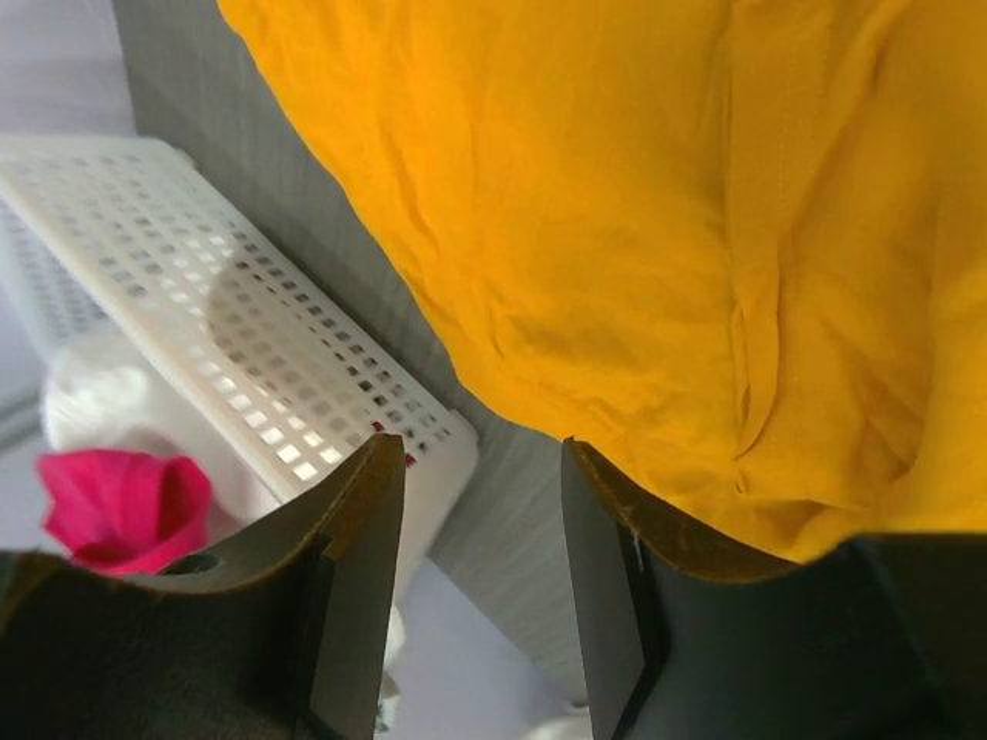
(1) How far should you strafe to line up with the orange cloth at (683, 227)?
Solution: 6.1 centimetres right
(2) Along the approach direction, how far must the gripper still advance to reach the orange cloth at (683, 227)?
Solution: Approximately 6.8 centimetres
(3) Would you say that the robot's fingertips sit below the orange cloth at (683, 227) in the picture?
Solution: Yes
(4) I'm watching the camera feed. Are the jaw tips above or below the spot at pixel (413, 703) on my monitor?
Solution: Above
